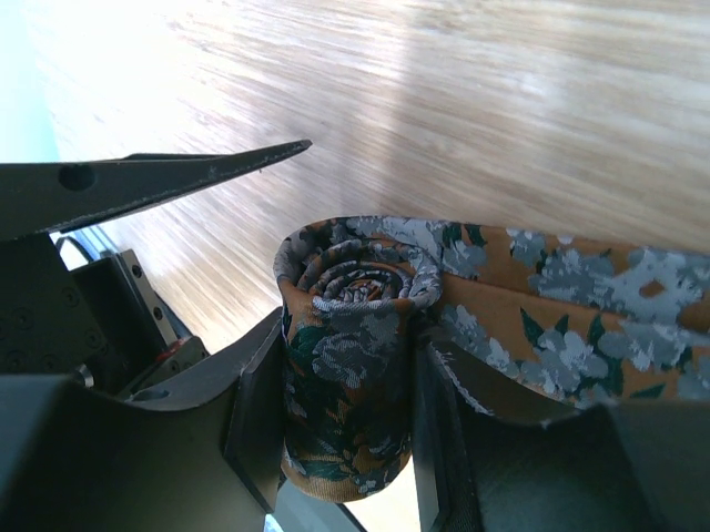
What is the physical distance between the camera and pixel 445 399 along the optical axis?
0.074 meters

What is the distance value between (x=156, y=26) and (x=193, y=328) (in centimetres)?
23.9

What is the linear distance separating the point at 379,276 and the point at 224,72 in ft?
0.478

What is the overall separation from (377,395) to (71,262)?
58.3 centimetres

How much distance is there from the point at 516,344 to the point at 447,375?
0.171ft

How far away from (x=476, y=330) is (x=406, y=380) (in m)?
0.058

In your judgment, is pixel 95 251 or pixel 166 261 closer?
pixel 166 261

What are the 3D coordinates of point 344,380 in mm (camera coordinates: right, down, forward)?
(-3, 28, 106)

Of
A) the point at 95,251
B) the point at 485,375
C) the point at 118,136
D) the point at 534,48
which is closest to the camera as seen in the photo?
the point at 485,375

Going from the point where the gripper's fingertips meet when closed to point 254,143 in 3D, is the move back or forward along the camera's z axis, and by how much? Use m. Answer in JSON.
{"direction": "forward", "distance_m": 0.068}

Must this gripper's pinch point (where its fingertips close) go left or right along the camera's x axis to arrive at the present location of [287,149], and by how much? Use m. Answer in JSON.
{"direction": "left", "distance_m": 0.023}

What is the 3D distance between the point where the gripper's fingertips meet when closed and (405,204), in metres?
0.046

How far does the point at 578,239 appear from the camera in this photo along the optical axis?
0.115 meters

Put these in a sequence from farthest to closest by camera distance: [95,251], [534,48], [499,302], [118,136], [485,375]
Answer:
[95,251]
[118,136]
[499,302]
[534,48]
[485,375]

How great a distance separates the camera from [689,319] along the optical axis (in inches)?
3.91

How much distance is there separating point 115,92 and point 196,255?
0.149 metres

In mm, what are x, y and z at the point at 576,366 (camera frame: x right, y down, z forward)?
(60, 27, 117)

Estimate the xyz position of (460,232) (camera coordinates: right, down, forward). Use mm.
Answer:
(33, -10, 136)

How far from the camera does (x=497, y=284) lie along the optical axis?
0.130 m

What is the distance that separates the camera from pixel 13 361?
0.117 meters

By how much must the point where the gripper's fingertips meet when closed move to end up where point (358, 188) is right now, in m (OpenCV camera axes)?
(0.004, -0.048, 0.023)

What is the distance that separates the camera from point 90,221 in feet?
0.419

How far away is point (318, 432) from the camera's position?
0.286ft

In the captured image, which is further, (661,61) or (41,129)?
(41,129)

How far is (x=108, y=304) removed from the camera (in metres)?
0.175

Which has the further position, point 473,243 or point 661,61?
point 473,243

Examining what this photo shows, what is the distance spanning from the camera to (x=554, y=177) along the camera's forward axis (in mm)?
116
